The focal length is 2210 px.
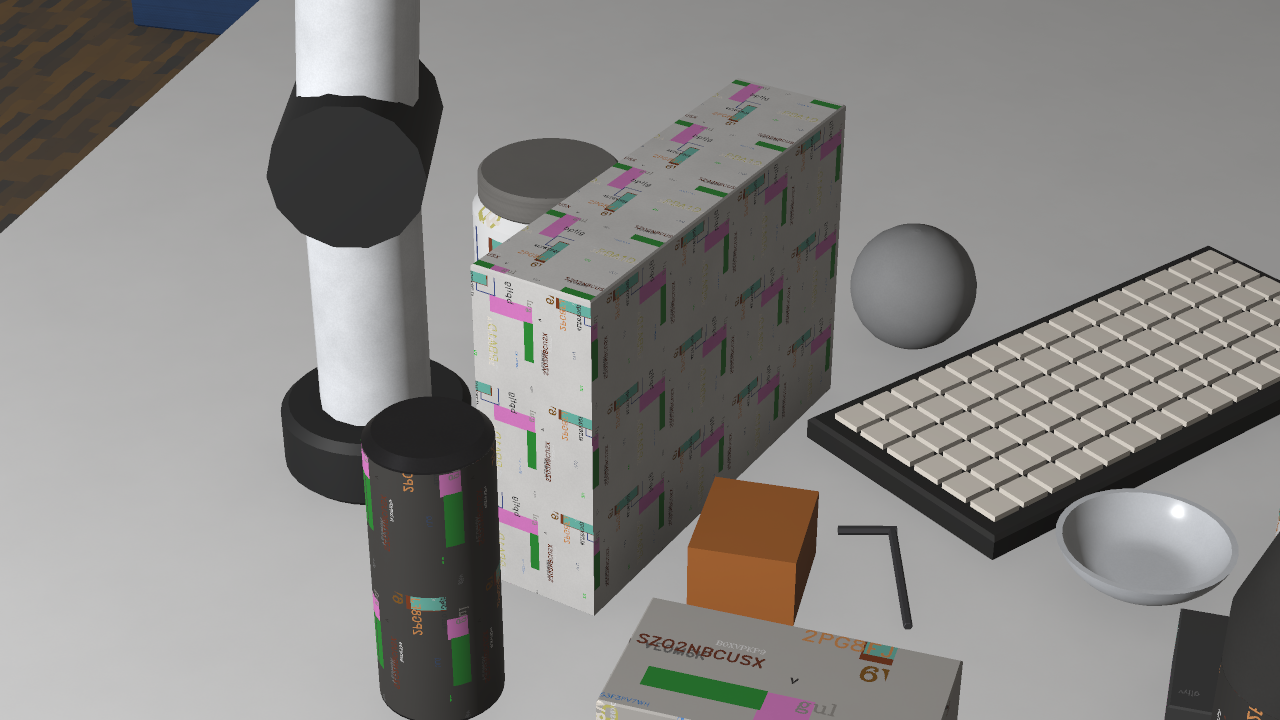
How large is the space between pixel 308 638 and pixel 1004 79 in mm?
715

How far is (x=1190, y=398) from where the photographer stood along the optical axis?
1.11m

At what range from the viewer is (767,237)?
103.0 cm

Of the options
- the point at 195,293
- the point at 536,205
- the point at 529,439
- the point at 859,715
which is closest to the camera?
the point at 859,715

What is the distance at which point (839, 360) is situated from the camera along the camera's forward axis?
3.851 ft

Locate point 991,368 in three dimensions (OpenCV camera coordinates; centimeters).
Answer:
(18.1, 0.4, 113.9)

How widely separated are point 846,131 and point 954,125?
0.07 meters

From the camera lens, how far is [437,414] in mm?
880

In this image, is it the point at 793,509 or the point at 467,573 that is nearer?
the point at 467,573

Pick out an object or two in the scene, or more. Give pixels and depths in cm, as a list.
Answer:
- can (435, 557): 87.3 cm
- ball (913, 286): 114.1 cm

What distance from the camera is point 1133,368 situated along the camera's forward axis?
113.7 cm

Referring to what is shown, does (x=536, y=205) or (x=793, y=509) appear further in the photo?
(x=536, y=205)

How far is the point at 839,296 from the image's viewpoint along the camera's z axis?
1.23 meters

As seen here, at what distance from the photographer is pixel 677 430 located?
1.00 metres

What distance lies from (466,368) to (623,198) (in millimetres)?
218

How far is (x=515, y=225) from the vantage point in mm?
1082

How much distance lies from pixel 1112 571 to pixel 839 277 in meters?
0.30

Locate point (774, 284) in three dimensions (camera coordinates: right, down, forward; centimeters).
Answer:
(6.4, -3.6, 105.2)
